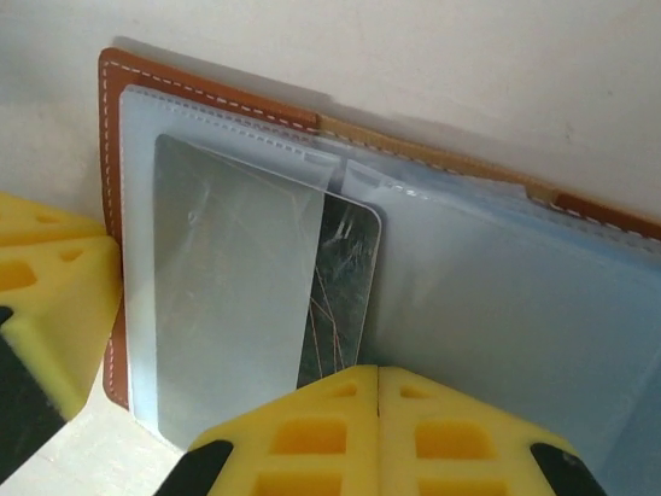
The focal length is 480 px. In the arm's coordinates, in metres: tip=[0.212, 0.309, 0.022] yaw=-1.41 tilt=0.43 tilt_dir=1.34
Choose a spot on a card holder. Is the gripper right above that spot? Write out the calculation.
Card holder: pixel (613, 333)
Going straight down, the gripper lands at: (397, 364)
Error right in the picture: about 0.039 m
Error up in the picture: about 0.022 m
Picture right, in the arm's axes = (cos(yaw), sin(yaw)) = (cos(-1.41), sin(-1.41)) = (0.160, -0.987)
Picture up, in the arm's axes = (-sin(yaw), cos(yaw)) = (0.987, 0.160)
Move = error right * picture right + error up * picture up = 0.039 * (0.160, -0.987) + 0.022 * (0.987, 0.160) = (0.028, -0.035) m
Goal = tip + move = (0.212, 0.309) + (0.028, -0.035) = (0.240, 0.274) m
Distance to move = sqrt(0.028^2 + (-0.035)^2) = 0.045 m
Lined up (within 0.02 m)? 0.045 >= 0.02, so no
